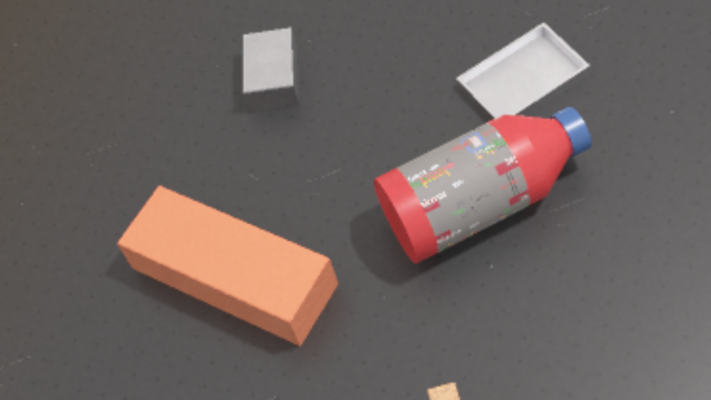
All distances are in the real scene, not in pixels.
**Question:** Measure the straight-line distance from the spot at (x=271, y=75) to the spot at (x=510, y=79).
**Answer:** 7 in

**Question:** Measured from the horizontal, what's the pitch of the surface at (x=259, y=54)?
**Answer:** 0 degrees

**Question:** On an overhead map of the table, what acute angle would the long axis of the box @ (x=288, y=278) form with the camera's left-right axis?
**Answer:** 29 degrees

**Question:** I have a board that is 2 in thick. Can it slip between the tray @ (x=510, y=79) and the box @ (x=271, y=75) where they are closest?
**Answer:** yes

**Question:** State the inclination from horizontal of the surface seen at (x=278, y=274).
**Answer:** 0 degrees

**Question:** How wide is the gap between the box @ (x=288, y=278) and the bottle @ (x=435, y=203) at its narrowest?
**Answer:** 2 in

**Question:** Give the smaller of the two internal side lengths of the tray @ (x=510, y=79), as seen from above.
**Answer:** 2 in

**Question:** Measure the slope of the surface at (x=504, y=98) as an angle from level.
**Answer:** 0 degrees

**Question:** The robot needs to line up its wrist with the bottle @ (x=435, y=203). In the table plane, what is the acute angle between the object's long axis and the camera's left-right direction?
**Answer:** 26 degrees

